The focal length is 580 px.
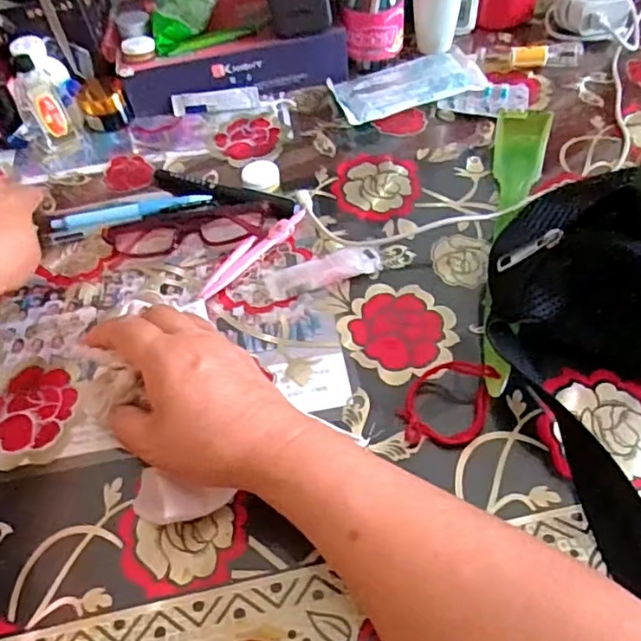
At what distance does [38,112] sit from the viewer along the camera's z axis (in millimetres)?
516

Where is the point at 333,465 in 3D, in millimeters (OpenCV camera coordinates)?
(6, 68, 271)

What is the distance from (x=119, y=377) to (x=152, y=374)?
0.127 ft

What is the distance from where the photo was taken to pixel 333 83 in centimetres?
57.4

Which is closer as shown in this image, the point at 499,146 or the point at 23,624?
the point at 23,624

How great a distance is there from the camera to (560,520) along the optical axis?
1.012ft

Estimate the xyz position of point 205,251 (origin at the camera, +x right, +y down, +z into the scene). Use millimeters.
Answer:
(-89, -54, 452)

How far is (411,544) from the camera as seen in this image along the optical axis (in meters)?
0.246

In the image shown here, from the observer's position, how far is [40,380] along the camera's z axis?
1.284 ft

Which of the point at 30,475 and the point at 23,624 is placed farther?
the point at 30,475

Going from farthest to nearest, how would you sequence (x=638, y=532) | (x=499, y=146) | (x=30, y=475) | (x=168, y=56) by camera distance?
(x=168, y=56)
(x=499, y=146)
(x=30, y=475)
(x=638, y=532)

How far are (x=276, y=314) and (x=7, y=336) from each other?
0.194 metres

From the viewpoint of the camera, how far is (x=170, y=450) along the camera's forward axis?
0.290 metres

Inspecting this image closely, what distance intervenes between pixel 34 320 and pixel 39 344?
2.5 cm

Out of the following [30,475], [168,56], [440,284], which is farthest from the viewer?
[168,56]

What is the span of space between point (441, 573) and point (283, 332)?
0.664 feet

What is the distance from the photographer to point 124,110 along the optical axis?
55.8cm

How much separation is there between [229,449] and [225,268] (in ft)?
0.617

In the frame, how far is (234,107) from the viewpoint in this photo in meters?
0.555

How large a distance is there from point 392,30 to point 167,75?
0.216m

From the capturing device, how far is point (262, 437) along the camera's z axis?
278 millimetres

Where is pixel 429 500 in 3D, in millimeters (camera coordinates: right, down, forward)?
(49, 81, 264)

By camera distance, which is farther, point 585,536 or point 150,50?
point 150,50
